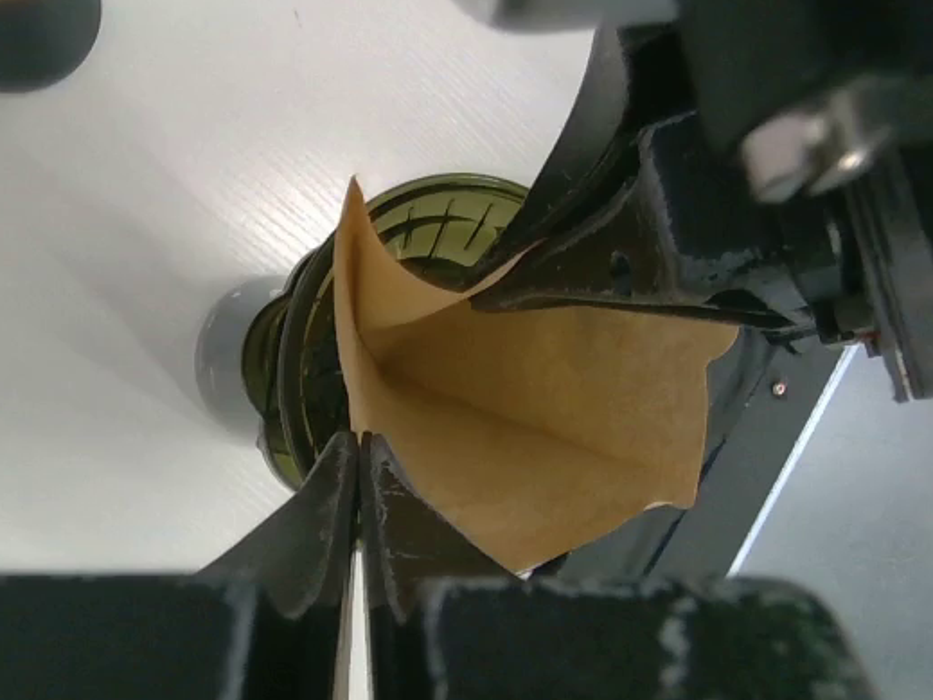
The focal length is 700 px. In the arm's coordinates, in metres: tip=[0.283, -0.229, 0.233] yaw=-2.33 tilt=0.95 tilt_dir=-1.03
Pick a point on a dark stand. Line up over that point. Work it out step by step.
Dark stand: pixel (22, 42)
Where the gripper would land: (213, 386)
Offset right in the picture ≈ -0.087 m
Offset up in the picture ≈ 0.152 m
Picture right, in the arm's axes = (cos(yaw), sin(yaw)) = (cos(-2.33), sin(-2.33)) = (-0.688, -0.725)
Picture up, in the arm's axes = (-sin(yaw), cos(yaw)) = (0.725, -0.688)
Move = offset right * picture right + offset up * picture up = -0.087 * (-0.688, -0.725) + 0.152 * (0.725, -0.688) = (0.170, -0.042) m
New position = tip + move = (0.283, -0.229) + (0.170, -0.042) = (0.453, -0.271) m
Distance to move = sqrt(0.170^2 + (-0.042)^2) = 0.175 m
Already lined up (within 0.02 m)? 0.175 >= 0.02, so no
